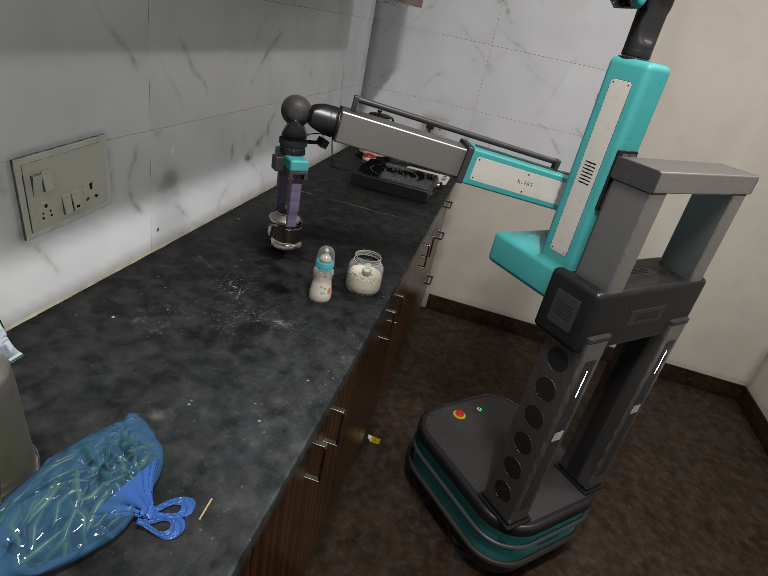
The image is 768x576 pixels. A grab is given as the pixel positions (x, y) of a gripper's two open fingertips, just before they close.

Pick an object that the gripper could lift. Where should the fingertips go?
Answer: [[310, 268], [336, 273]]

